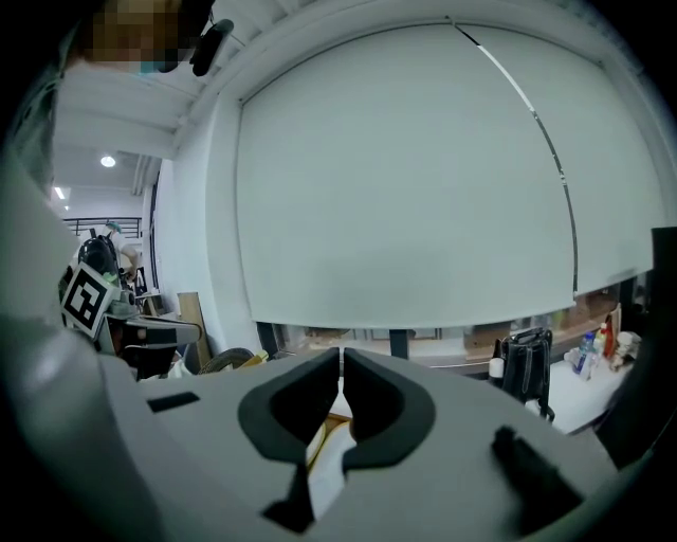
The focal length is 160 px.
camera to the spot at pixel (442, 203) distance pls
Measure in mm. Approximately 504 millimeters
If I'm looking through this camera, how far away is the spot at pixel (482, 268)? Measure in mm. Approximately 472 millimeters
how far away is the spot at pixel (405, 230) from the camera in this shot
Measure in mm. Approximately 567 millimeters
